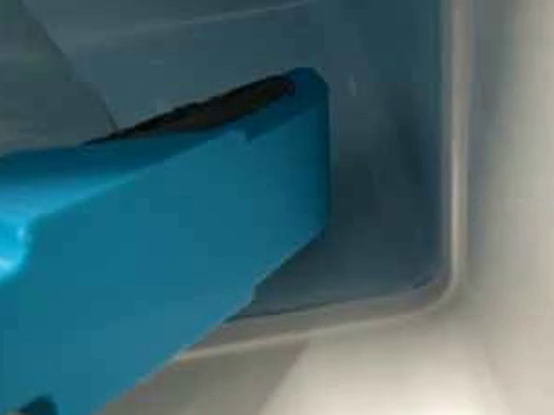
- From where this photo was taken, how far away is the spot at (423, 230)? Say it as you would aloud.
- Six inches
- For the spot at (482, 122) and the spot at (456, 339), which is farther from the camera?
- The spot at (456, 339)
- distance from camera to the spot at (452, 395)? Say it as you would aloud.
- Six inches
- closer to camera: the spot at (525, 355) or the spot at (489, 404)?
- The spot at (525, 355)
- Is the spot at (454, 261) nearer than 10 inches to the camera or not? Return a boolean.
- True
